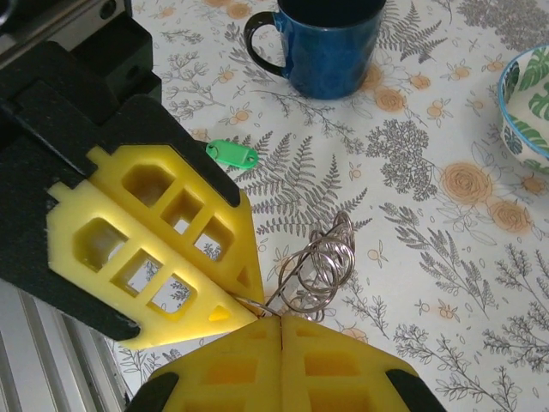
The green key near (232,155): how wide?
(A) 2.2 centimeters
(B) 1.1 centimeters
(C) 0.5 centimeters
(A)
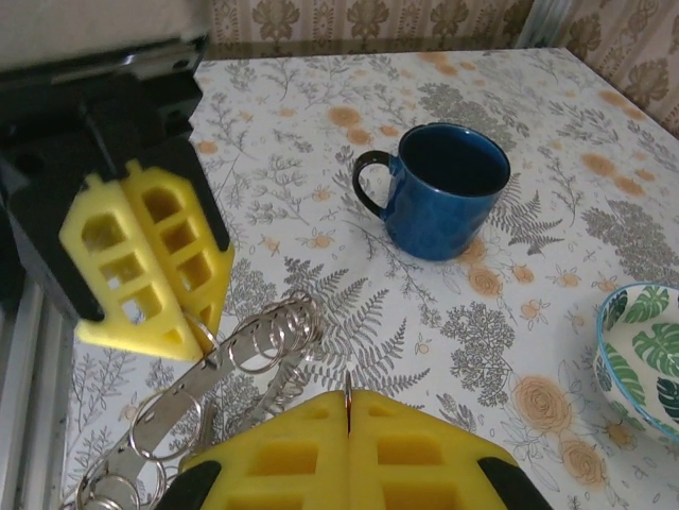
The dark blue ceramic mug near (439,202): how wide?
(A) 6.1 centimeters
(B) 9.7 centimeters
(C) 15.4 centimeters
(B)
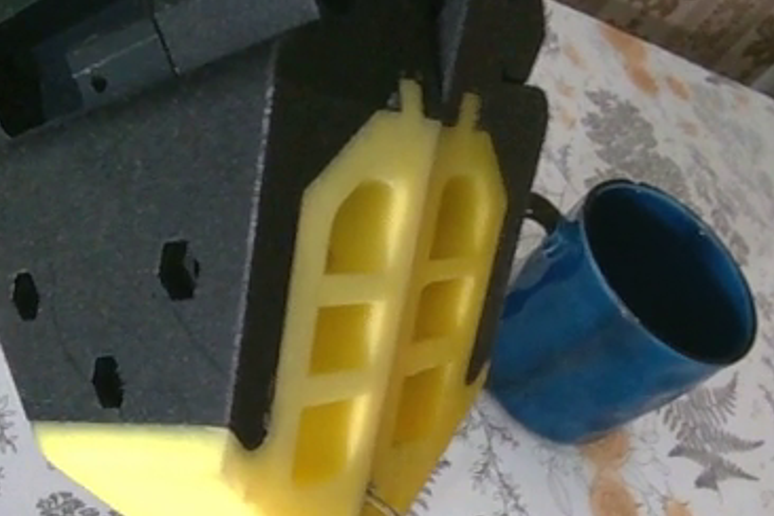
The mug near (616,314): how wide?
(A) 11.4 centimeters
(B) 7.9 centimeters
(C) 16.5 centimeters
(B)
